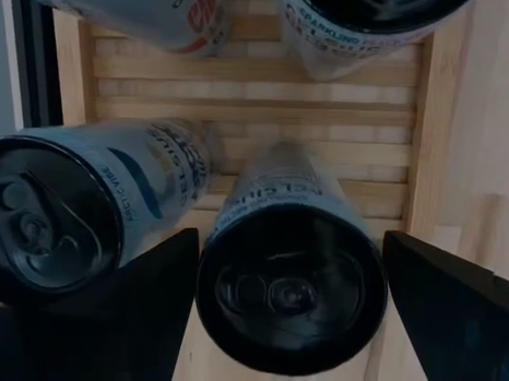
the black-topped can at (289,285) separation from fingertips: 0.013 m.
